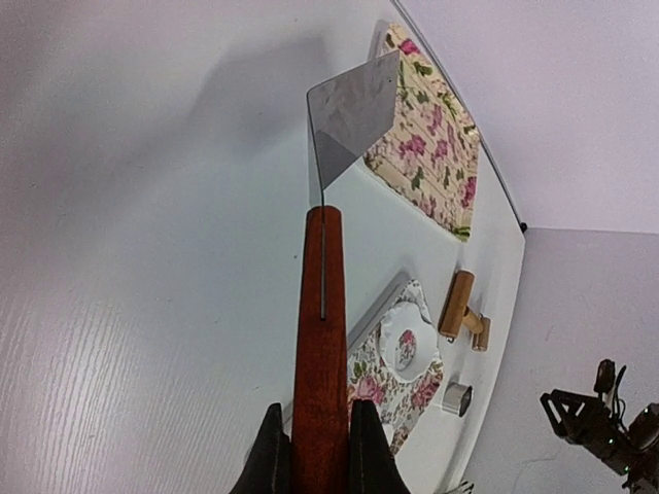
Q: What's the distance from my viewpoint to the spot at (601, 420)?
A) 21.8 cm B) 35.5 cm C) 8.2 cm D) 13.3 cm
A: B
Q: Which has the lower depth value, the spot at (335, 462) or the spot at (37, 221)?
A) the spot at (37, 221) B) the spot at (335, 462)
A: B
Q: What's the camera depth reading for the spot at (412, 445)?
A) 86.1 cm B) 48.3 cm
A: B
